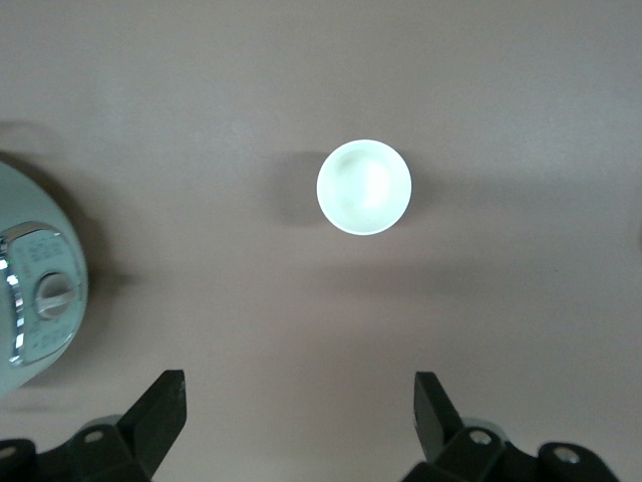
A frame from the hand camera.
Q1. Shove the cooker at pixel (34,290) toward the white cup at pixel (364,189): does it go right or left in this picture?
A1. Right

Q2. Measuring the gap starting at the gripper and ending at the white cup at pixel (364,189), which direction would the ruler point, from the camera's view, right or left?
A2. Right

Q3. Reading the photo as a north-up map, which of the cooker at pixel (34,290) or the white cup at pixel (364,189) would you reach first when walking in from its northern edge?
A3. The white cup

Q4. If the photo were a map with north at the top, would the cooker at pixel (34,290) be north of the white cup at pixel (364,189)?
A4. No

